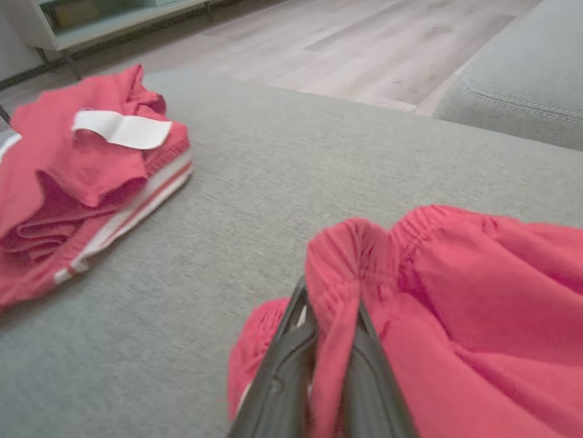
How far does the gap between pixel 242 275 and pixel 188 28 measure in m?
2.409

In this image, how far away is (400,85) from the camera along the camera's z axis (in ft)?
4.084

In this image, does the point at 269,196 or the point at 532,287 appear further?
the point at 269,196

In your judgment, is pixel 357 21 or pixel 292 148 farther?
pixel 357 21

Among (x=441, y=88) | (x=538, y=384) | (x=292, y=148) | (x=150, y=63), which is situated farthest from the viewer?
(x=150, y=63)

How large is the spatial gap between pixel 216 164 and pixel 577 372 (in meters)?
0.233

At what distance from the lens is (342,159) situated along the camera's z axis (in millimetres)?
243

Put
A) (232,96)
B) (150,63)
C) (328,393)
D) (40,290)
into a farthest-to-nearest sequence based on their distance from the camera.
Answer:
1. (150,63)
2. (232,96)
3. (40,290)
4. (328,393)

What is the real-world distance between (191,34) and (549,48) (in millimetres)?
2073

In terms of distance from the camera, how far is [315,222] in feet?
0.631

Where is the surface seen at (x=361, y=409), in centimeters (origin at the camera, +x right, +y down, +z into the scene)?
(1.3, 3.5, 5.8)

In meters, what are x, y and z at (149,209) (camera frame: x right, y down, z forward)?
(-0.087, -0.005, 0.218)

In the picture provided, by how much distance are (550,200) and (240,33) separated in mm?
2103

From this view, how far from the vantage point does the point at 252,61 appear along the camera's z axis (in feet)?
5.275

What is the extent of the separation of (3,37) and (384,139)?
2.166 m

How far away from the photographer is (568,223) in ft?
0.545

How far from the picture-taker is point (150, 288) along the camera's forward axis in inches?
6.89

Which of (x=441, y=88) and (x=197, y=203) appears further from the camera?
(x=441, y=88)

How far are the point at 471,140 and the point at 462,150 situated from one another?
20mm

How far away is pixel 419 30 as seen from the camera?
67.07 inches

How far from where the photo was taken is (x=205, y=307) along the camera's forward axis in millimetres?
160

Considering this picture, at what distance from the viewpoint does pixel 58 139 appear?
0.224 m

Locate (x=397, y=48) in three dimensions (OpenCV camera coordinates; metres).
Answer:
(0.467, -0.743, 1.532)
